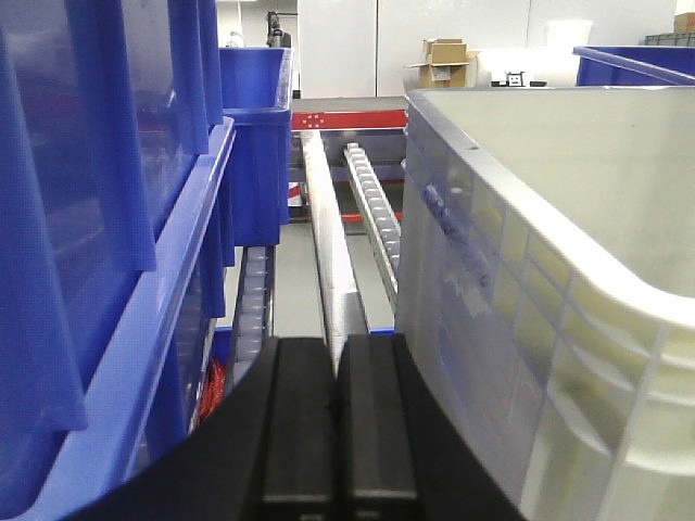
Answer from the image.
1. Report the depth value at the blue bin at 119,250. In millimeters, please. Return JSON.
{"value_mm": 238}
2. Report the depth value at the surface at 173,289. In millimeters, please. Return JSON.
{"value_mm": 249}
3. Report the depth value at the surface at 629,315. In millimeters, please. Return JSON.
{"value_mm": 134}
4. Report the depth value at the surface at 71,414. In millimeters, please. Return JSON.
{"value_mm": 165}
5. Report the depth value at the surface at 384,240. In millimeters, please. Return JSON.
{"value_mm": 679}
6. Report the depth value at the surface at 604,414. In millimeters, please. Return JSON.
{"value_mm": 152}
